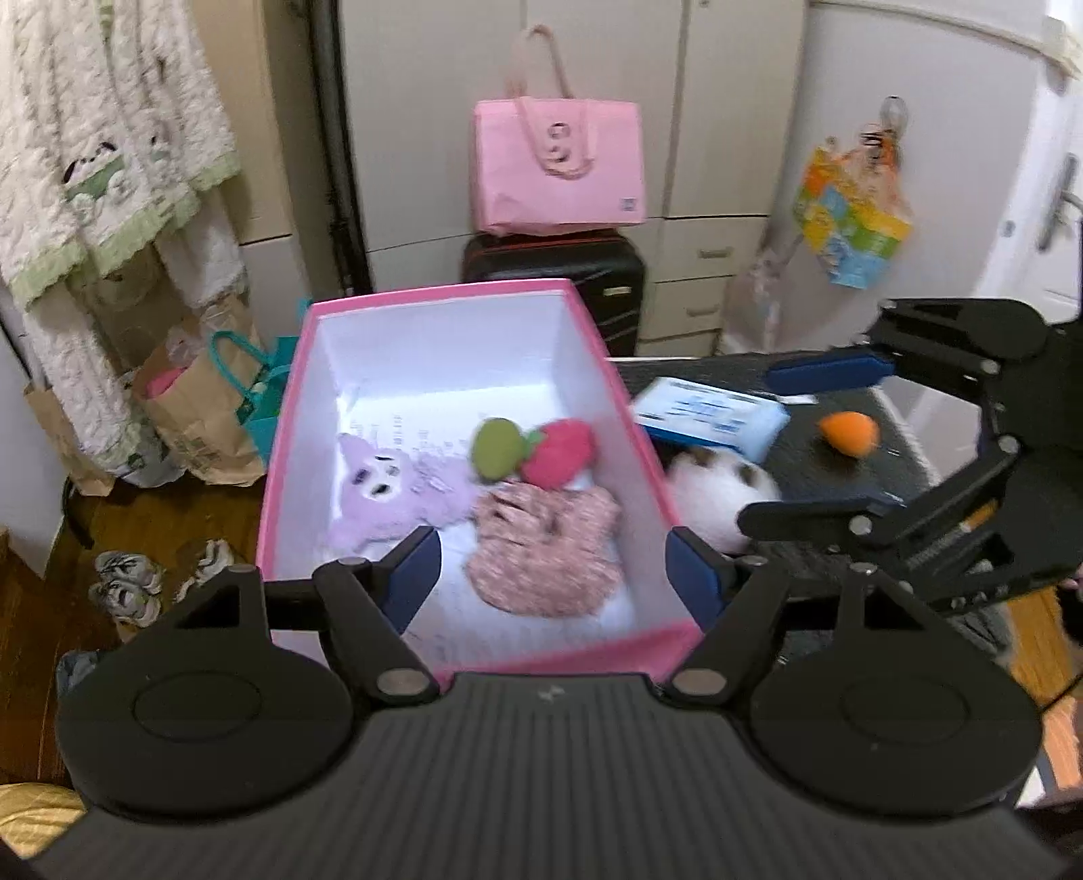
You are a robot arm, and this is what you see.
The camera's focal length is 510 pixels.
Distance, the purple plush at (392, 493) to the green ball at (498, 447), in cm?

That's roughly 8.2 cm.

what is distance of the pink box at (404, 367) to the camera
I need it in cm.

41.2 cm, roughly.

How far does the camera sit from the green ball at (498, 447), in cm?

It's 35.8 cm away.

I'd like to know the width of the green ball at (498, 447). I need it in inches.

1.5 in wide.

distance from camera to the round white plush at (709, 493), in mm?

Depth: 311 mm.

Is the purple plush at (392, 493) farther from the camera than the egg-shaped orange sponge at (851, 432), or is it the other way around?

The egg-shaped orange sponge is more distant.

